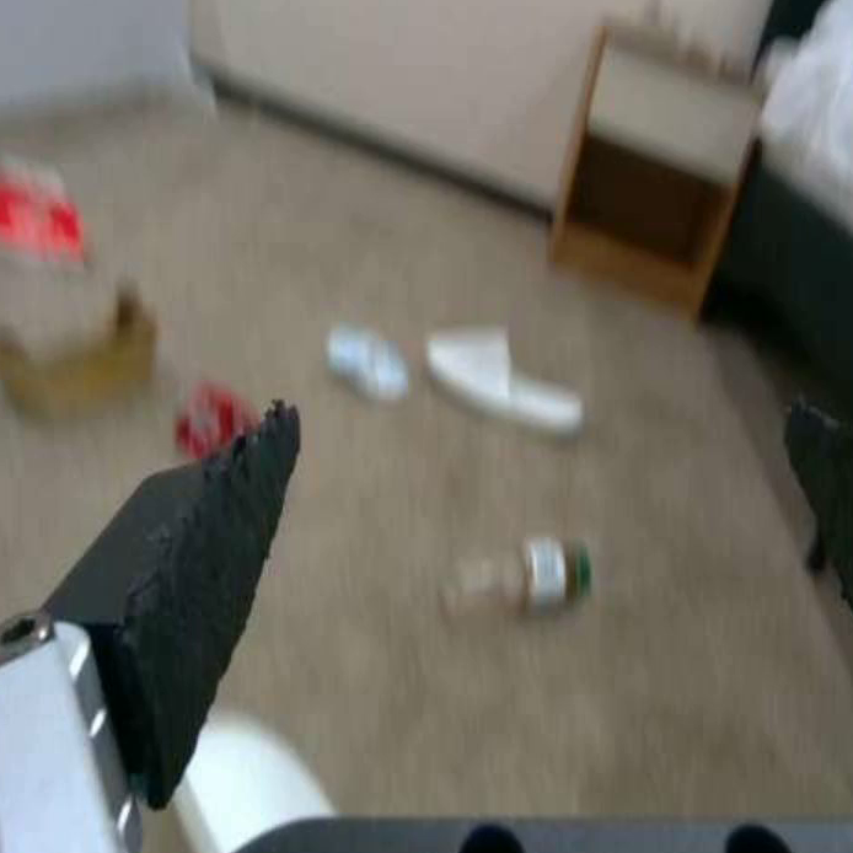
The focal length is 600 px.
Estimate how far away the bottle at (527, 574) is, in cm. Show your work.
Actual size ≈ 15.2 cm
Edge pixels: (456, 576), (590, 574)
Size in pixels = √((590 - 456)² + (576 - 574)²) = 134 px
Depth = focal length · actual size / size in pixels = 600 · 15.2 / 134 = 68.1 cm
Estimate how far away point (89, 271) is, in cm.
90.7
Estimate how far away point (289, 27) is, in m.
1.70
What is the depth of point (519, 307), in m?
1.29
